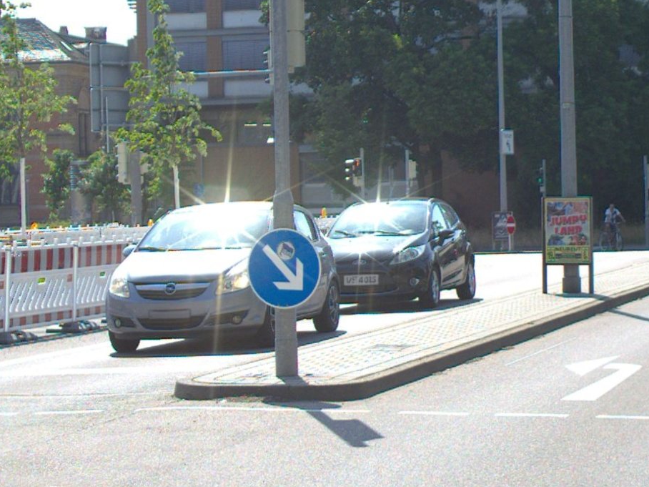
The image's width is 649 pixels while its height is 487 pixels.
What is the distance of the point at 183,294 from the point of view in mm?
23860

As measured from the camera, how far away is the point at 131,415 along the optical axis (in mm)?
16987

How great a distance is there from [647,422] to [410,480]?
11.7 ft

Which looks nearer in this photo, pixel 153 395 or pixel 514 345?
pixel 153 395

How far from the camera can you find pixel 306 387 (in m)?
18.0

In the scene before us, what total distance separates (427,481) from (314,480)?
24.4 inches

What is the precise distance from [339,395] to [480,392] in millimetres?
1319

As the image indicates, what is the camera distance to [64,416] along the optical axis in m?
17.2

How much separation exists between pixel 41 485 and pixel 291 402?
16.7 ft

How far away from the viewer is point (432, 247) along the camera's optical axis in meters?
31.4

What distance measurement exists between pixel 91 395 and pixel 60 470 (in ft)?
18.8

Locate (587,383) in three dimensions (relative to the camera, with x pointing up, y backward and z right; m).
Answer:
(-1.10, -19.31, 2.07)

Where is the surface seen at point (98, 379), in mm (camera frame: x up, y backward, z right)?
(-1146, -20792, -1918)

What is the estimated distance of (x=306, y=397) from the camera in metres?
17.7

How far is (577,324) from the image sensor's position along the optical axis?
26409 mm

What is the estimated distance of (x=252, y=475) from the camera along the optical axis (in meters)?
13.4

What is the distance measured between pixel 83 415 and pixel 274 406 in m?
1.35

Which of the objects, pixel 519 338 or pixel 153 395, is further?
pixel 519 338

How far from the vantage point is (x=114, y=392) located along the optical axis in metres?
19.4

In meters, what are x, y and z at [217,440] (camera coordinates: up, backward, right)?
(-1.21, -15.22, -0.67)
